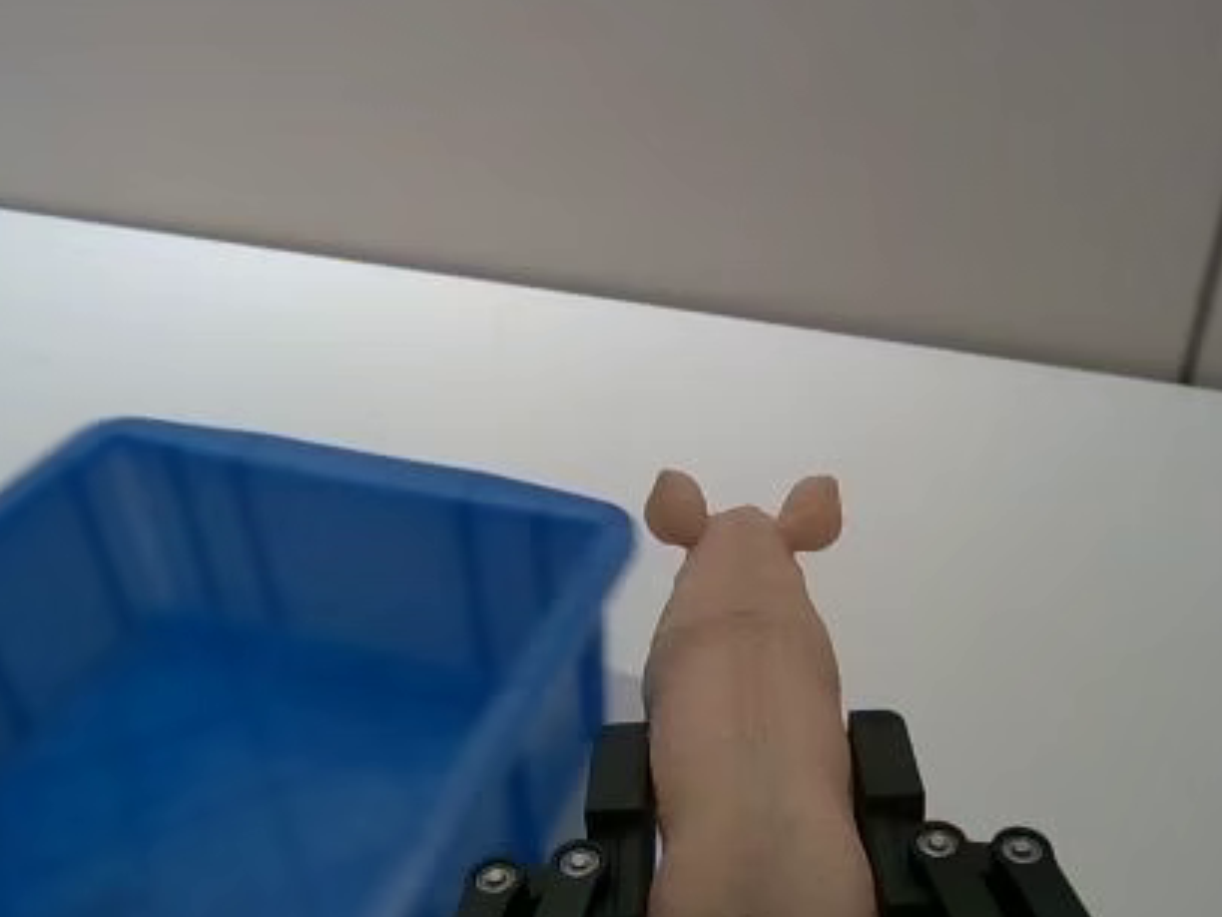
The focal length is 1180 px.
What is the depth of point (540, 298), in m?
0.579
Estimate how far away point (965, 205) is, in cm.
51.5
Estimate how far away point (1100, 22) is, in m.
0.460
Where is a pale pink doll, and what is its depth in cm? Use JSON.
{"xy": [747, 690], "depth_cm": 16.4}
